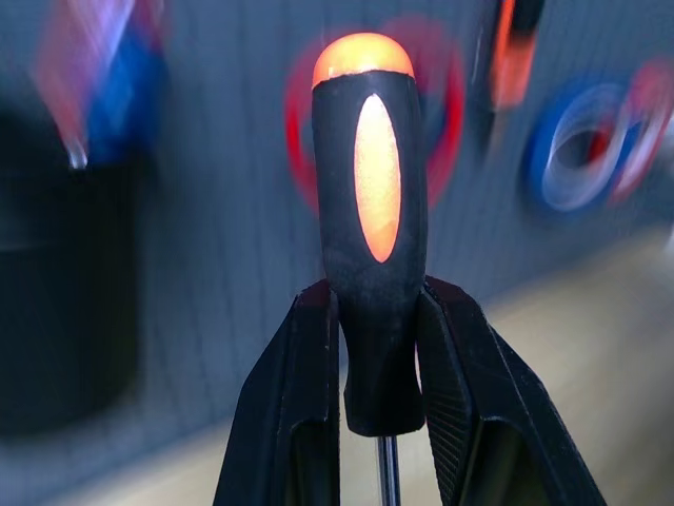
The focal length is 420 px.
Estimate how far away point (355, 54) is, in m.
0.087
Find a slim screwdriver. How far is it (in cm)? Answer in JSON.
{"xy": [374, 211], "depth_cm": 8.7}
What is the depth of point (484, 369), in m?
0.067
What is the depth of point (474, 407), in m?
0.062
